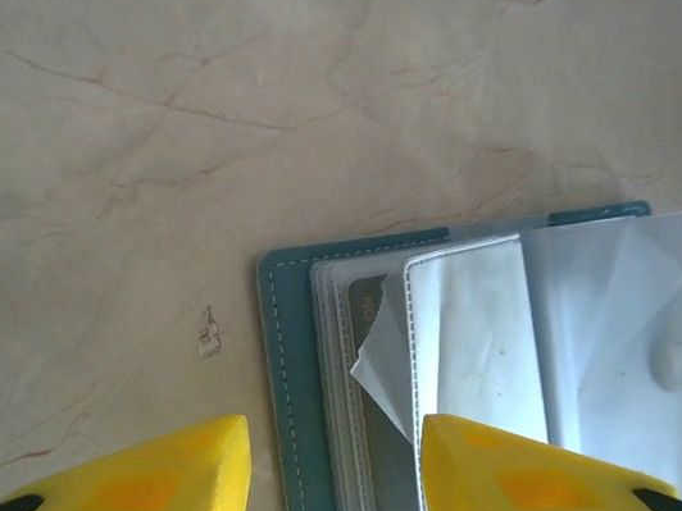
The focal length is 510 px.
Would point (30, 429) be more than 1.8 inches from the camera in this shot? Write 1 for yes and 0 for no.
1
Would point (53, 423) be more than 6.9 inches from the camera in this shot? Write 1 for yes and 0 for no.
0
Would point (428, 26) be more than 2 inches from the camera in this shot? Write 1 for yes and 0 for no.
1
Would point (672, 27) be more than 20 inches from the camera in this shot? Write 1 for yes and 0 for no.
0
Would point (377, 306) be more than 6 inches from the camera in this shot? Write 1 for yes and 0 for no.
0
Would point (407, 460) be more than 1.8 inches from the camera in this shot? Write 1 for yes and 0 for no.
1
